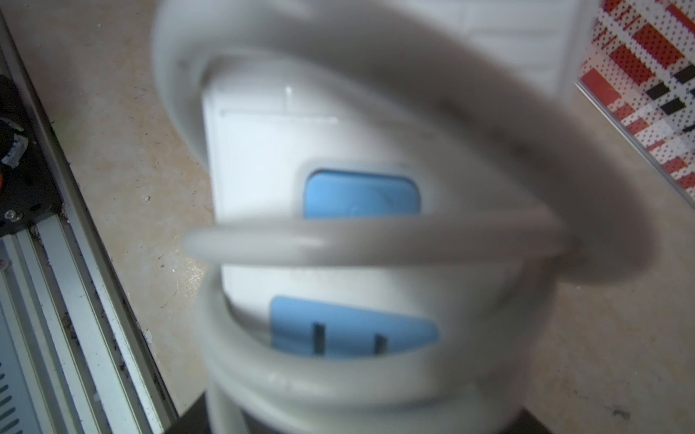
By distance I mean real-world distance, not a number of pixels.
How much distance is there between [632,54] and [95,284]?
2.648 feet

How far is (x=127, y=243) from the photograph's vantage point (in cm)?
28.6

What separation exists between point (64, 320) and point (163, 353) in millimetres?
116

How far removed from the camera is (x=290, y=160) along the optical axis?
0.150 feet

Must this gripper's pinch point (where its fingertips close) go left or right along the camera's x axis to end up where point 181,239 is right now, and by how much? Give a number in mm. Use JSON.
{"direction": "left", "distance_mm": 204}

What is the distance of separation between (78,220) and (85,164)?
0.224 feet

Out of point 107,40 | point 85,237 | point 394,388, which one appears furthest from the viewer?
point 107,40

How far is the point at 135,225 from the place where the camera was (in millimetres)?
291

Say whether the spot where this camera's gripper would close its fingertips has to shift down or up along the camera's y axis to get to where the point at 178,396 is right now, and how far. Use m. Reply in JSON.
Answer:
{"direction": "down", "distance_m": 0.128}

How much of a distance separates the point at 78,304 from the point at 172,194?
0.471 ft

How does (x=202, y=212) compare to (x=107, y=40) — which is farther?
(x=107, y=40)

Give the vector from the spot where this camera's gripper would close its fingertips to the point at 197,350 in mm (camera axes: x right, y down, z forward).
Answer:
(-167, 89, 170)

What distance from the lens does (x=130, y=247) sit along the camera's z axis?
0.285 metres

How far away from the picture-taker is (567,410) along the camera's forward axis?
285 mm

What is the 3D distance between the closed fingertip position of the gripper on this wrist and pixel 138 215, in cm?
33.0

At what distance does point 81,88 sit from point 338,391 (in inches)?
19.67

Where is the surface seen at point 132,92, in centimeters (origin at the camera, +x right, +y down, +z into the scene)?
(-30.1, -15.5, 33.5)

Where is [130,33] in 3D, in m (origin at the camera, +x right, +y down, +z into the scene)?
(-0.326, -0.249, 0.360)

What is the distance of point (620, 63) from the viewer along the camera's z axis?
403 mm

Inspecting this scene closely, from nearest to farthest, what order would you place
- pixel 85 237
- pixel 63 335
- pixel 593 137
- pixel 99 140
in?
pixel 63 335, pixel 85 237, pixel 99 140, pixel 593 137

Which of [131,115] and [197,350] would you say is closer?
[197,350]

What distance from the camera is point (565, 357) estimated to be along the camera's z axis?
0.300 meters

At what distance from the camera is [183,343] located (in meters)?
0.266

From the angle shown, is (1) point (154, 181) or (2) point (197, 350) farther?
(1) point (154, 181)

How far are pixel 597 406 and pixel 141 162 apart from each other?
627 millimetres

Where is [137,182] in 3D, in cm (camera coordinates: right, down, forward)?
(-26.7, -3.7, 30.5)

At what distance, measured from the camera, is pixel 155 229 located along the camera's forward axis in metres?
0.293
